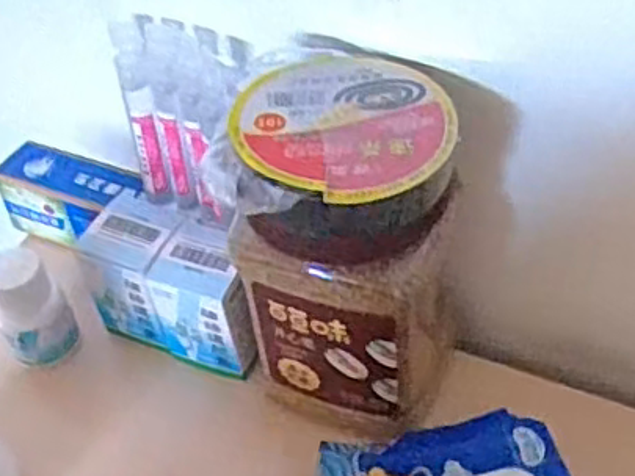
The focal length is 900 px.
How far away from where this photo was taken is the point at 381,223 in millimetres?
354

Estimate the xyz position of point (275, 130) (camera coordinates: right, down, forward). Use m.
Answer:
(-0.017, -0.042, 0.354)

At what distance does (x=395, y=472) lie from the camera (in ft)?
1.29

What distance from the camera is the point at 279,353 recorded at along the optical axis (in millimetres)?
436

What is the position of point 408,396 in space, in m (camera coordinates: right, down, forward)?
(0.044, 0.077, 0.434)

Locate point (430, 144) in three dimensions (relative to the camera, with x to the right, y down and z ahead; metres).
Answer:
(0.044, -0.036, 0.348)

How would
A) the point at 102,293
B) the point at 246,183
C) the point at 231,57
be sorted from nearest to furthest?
the point at 246,183 < the point at 231,57 < the point at 102,293

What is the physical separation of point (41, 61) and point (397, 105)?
235 millimetres

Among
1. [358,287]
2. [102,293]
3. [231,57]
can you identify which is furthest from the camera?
[102,293]

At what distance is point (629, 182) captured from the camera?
0.41 meters

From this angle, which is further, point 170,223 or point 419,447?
point 170,223

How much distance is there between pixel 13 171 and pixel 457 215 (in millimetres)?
282

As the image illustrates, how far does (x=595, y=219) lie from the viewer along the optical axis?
1.396ft

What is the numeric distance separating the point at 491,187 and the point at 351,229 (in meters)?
0.10

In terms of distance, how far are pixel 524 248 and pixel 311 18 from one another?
152mm

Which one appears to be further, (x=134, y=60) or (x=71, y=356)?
(x=71, y=356)

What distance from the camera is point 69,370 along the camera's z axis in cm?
50.8

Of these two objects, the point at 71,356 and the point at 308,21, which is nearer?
the point at 308,21

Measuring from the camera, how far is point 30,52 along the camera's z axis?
1.644ft

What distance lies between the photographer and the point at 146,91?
45.2 cm

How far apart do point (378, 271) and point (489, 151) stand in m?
0.08

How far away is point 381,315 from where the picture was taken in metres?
0.38

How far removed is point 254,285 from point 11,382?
16.9cm
